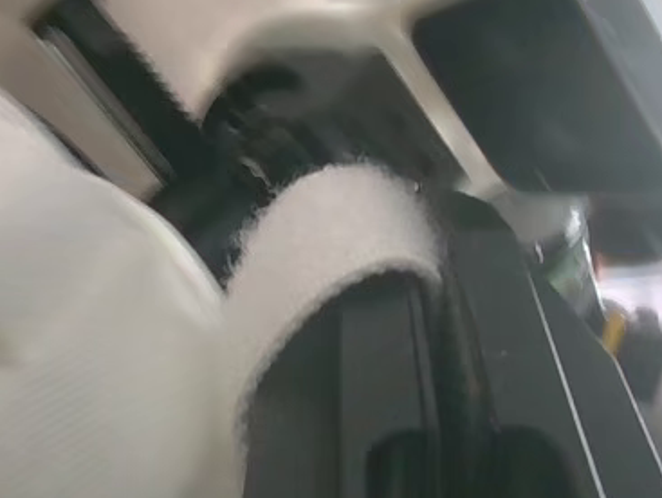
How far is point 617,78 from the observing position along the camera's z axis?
100mm

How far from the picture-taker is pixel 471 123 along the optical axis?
12.1 cm

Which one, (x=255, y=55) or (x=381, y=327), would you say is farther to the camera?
(x=255, y=55)

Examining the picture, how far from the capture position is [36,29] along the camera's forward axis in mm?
148

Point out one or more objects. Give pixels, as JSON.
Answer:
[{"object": "white strap", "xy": [318, 228]}]

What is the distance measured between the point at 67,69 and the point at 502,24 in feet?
0.314

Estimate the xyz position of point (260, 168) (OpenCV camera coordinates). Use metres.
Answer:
(-0.014, -0.016, 0.140)

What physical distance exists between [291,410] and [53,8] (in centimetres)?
11.7

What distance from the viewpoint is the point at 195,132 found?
0.483 ft

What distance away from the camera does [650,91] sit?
0.330 feet

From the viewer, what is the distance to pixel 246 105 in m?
0.145

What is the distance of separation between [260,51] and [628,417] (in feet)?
0.347

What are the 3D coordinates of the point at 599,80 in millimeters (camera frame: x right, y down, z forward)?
(40, -25, 102)

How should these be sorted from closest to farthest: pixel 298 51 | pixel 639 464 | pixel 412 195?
pixel 639 464 < pixel 412 195 < pixel 298 51

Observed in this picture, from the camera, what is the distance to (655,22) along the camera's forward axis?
9.8 cm

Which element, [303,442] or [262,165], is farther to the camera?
[262,165]

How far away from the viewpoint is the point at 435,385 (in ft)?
0.222
